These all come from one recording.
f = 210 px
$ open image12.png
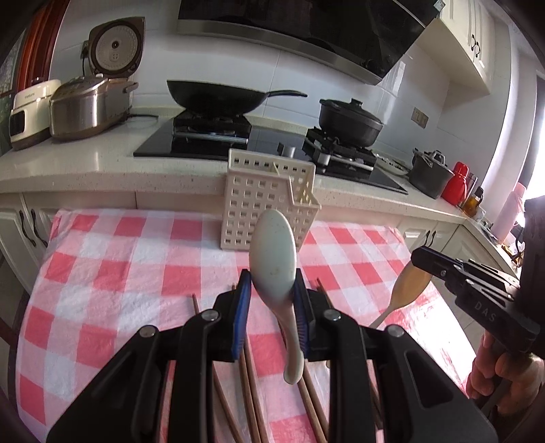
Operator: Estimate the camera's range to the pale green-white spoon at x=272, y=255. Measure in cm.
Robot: 11.2 centimetres
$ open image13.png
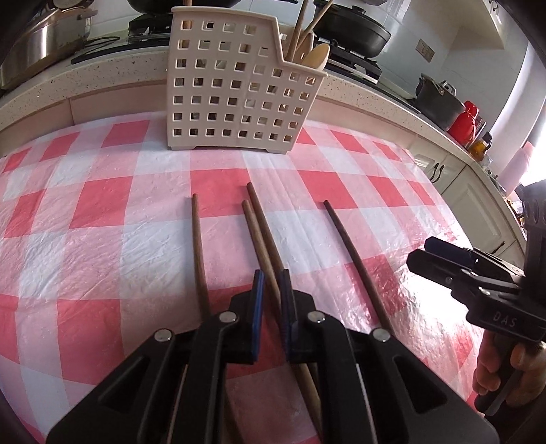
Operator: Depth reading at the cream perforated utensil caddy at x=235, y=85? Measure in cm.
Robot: 15.8 centimetres
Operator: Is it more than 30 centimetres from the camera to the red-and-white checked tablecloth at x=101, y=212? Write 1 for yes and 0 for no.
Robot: 0
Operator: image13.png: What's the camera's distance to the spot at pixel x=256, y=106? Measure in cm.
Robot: 18.0 centimetres
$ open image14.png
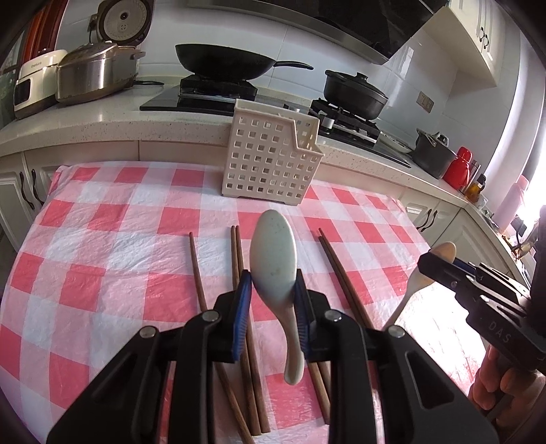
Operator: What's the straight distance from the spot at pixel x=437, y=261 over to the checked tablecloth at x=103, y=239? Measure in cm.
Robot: 35.5 centimetres
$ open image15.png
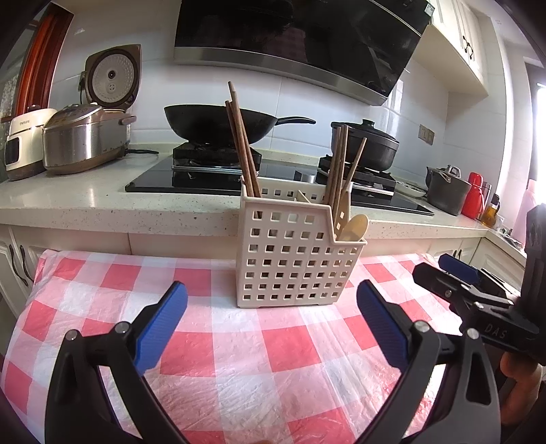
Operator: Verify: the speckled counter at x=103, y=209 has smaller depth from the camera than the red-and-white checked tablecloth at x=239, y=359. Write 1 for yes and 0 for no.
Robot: 0
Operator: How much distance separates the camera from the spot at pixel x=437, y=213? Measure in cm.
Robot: 57.9 centimetres
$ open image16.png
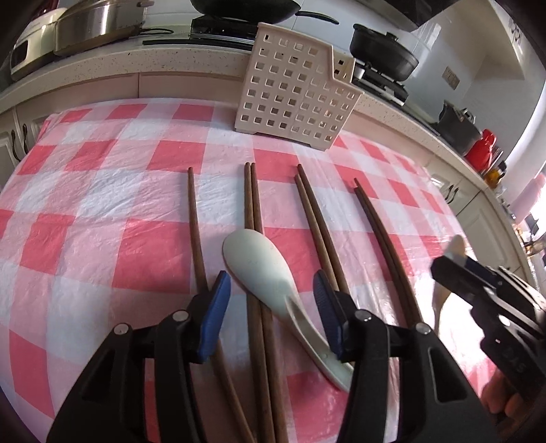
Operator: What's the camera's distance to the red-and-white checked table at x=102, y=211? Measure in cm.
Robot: 13.3 centimetres
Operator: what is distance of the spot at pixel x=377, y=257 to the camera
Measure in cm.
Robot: 19.1 centimetres
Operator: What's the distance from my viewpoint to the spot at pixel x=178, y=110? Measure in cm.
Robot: 25.6 centimetres
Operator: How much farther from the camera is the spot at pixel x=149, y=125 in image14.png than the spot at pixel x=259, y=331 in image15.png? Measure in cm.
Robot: 6.9 centimetres
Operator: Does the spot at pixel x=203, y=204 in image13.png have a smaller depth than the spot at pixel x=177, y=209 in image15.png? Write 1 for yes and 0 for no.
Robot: 1
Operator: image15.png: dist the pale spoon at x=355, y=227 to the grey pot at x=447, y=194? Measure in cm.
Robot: 73.5 centimetres
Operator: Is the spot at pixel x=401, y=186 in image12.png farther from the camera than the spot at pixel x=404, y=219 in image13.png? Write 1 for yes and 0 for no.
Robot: 1
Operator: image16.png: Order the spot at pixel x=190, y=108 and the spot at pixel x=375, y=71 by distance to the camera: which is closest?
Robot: the spot at pixel x=190, y=108
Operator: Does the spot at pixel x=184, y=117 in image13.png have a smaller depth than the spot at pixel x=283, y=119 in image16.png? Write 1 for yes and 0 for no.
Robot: 1
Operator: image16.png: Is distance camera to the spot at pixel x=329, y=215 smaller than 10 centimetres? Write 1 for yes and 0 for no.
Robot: 0
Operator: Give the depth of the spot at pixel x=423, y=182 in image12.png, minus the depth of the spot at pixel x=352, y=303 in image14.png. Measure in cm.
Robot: 48.9 centimetres
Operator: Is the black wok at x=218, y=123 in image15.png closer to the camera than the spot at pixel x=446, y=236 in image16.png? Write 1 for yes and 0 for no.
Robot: 0
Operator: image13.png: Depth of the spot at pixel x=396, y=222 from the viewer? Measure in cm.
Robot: 22.7 centimetres
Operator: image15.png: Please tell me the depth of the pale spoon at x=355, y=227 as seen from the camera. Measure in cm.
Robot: 24.2 centimetres
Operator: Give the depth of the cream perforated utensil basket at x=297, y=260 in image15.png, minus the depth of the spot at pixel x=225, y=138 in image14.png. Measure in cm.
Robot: -12.2 centimetres
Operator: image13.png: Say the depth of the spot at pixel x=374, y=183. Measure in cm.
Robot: 26.5 centimetres
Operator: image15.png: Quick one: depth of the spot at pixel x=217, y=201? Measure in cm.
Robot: 31.2 centimetres
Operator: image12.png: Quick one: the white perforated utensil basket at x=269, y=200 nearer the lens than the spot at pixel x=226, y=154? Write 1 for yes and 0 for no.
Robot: 1
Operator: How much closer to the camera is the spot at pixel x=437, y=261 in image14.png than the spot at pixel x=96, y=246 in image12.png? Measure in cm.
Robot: 14.0 centimetres
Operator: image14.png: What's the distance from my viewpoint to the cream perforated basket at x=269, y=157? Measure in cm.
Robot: 30.0 centimetres
